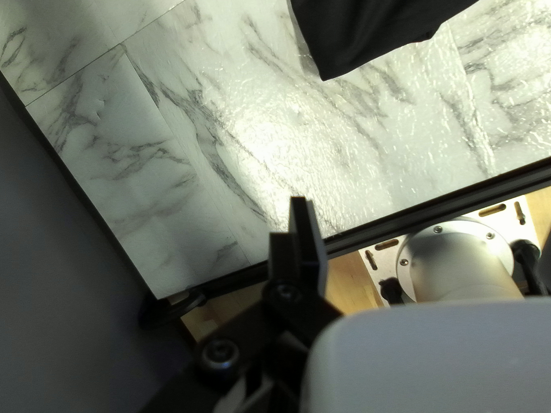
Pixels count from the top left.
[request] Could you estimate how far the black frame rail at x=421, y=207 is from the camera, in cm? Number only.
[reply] 48.1
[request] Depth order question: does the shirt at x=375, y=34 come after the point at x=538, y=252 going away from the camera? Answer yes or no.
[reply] No
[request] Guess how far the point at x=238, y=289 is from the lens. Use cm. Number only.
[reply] 55.2
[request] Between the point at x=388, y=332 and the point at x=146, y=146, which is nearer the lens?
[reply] point at x=388, y=332
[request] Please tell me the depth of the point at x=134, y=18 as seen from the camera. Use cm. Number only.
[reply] 44.1
